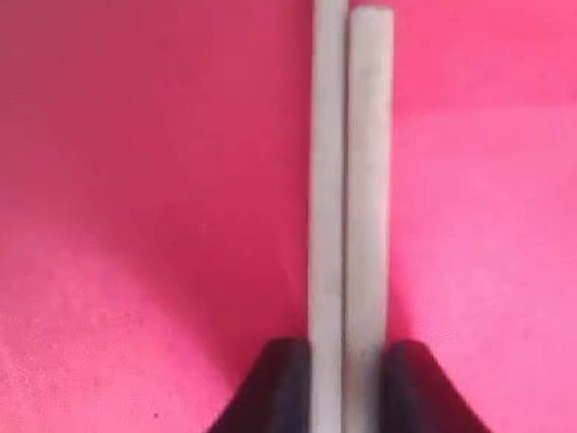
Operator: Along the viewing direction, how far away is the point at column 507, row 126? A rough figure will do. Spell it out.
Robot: twelve centimetres
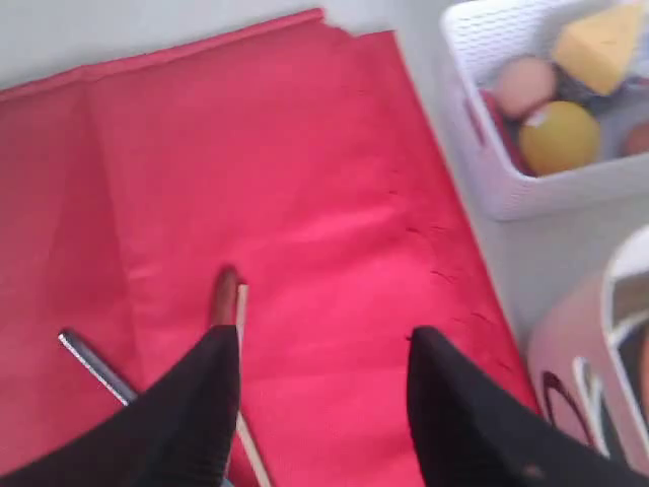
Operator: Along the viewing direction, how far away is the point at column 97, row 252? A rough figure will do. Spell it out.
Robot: forty centimetres
